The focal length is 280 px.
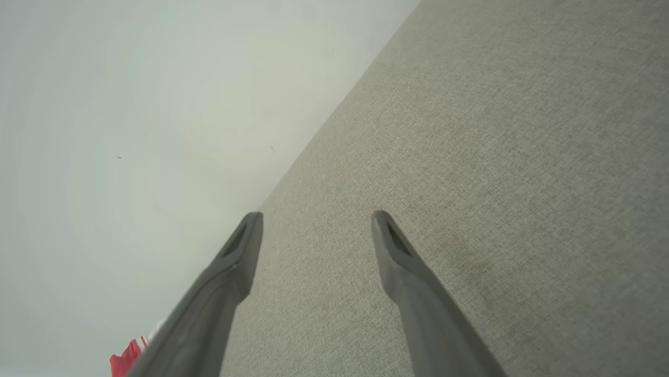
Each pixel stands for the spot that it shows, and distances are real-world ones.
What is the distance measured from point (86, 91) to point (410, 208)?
0.571m

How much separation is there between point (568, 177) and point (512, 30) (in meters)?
0.132

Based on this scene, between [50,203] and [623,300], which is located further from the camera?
[50,203]

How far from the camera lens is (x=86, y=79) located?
1.409 ft

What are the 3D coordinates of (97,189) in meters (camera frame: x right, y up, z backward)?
(-0.485, -0.002, -0.529)

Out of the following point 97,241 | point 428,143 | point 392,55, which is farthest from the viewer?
point 97,241

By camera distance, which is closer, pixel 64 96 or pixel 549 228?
pixel 549 228

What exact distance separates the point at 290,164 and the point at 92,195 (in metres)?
0.413

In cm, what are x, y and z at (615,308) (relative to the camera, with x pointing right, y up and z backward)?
(10.5, -4.5, -9.7)

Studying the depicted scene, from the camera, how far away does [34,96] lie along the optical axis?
423mm

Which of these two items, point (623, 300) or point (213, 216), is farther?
point (213, 216)

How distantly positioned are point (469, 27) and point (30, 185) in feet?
2.558

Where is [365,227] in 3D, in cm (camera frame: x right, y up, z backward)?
(2.4, -3.0, -21.1)

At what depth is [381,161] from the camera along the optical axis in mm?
234

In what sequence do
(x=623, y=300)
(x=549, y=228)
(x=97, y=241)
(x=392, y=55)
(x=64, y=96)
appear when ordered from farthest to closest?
(x=97, y=241), (x=64, y=96), (x=392, y=55), (x=549, y=228), (x=623, y=300)

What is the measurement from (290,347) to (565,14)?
306 millimetres

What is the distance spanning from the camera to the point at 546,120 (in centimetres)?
14.7

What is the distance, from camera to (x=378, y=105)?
289 mm

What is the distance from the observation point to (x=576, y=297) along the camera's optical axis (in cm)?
10.8

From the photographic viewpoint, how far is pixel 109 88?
445mm

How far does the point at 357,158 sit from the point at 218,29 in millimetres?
360

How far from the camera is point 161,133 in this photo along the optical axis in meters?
0.500

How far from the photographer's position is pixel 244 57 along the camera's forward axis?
1.527 ft
